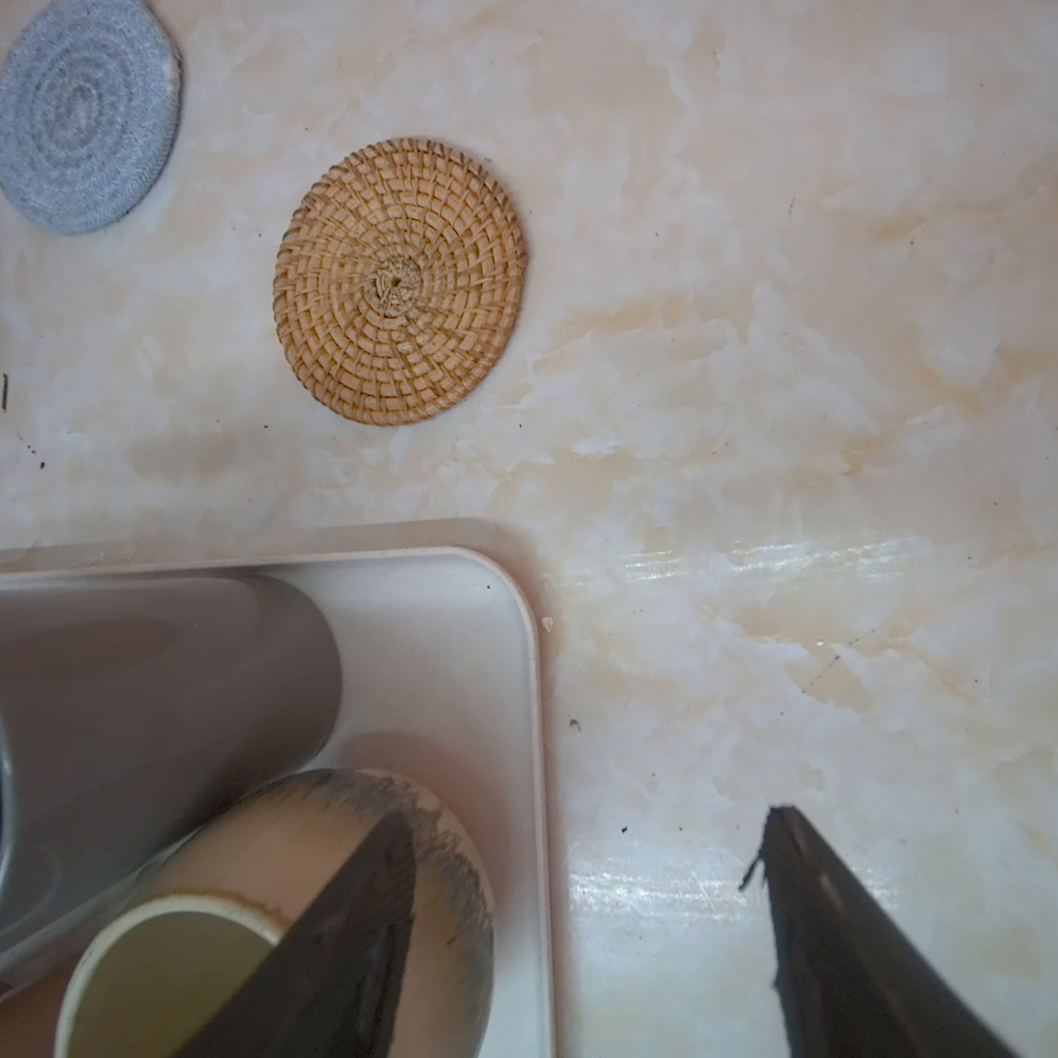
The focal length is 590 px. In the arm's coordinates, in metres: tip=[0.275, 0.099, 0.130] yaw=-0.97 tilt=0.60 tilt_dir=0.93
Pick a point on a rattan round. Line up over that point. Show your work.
Rattan round: pixel (399, 279)
Going straight down, the gripper lands at: (651, 690)
Gap right in the picture ≈ -0.097 m
Gap up in the picture ≈ 0.147 m
Picture right, in the arm's axes = (cos(yaw), sin(yaw)) = (cos(-0.97), sin(-0.97)) = (0.565, -0.825)
Picture up, in the arm's axes = (-sin(yaw), cos(yaw)) = (0.825, 0.565)
Move = gap right × picture right + gap up × picture up = -0.097 × (0.565, -0.825) + 0.147 × (0.825, 0.565) = (0.066, 0.163) m
Goal = tip + move = (0.275, 0.099) + (0.066, 0.163) = (0.341, 0.262) m
Distance to move = √(0.066² + 0.163²) = 0.176 m
Lined up to begin with (within 0.02 m)? 0.176 ≥ 0.02, so no
